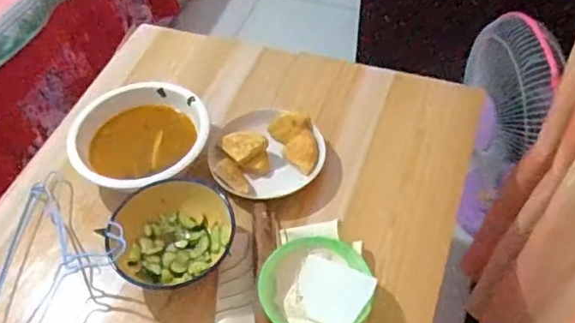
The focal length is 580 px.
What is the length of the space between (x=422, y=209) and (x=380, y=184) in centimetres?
7.7

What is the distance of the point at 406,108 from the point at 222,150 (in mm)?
328

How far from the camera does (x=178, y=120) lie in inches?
37.91

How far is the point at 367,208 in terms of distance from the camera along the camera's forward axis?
87.4 cm

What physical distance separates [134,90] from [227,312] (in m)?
0.43

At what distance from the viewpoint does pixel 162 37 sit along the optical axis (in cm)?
119.0

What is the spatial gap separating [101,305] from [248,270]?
214mm

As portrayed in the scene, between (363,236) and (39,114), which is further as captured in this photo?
(39,114)

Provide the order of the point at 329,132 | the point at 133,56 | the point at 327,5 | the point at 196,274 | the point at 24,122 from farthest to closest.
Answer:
the point at 327,5 → the point at 24,122 → the point at 133,56 → the point at 329,132 → the point at 196,274

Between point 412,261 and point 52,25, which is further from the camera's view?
point 52,25

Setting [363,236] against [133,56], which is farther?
[133,56]

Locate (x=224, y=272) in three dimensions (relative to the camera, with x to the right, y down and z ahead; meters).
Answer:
(-0.089, 0.157, 0.808)

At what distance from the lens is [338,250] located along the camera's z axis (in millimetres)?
781

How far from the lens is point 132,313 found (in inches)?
31.20

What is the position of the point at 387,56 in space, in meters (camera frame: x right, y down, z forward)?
(0.249, -0.259, 1.463)

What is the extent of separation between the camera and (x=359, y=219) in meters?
0.86

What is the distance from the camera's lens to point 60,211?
2.958ft

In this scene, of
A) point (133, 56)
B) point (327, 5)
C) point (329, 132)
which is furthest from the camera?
point (327, 5)

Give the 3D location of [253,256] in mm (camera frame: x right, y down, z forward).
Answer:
(-49, 136, 813)

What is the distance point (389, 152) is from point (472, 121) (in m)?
0.17

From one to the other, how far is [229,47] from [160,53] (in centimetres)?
13.7

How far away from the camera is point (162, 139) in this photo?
3.101 ft

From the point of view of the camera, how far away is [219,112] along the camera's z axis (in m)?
1.01
